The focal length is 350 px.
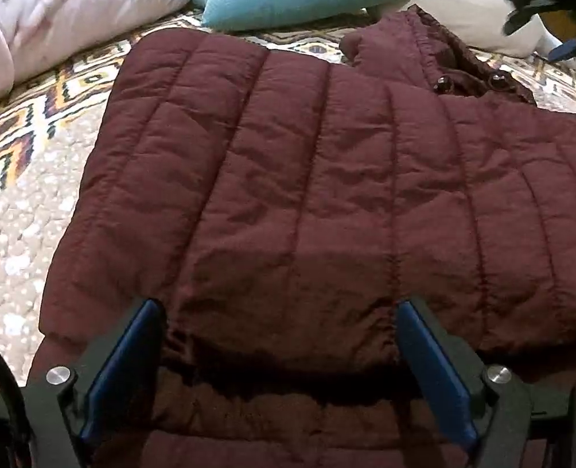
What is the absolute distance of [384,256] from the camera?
120 millimetres

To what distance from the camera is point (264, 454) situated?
95 mm

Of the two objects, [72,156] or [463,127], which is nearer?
[463,127]

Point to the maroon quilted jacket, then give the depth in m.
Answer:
[340,190], 0.136 m

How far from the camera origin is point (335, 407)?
10.9 centimetres

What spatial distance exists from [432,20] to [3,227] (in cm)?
53.8

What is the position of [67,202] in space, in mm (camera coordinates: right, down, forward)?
(-146, -18, 201)

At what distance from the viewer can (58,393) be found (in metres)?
0.062

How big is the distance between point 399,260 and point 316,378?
0.049 meters

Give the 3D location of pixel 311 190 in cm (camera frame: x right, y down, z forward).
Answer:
(0.9, -1.7, 13.5)

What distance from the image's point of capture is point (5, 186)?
0.219m

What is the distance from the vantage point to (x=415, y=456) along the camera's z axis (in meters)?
0.095

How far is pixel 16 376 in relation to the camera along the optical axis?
11.4 cm

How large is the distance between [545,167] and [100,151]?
0.221m

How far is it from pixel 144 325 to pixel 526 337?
0.131 metres

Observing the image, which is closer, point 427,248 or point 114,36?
point 427,248

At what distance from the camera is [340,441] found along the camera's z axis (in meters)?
0.100

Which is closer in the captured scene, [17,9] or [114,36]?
[17,9]
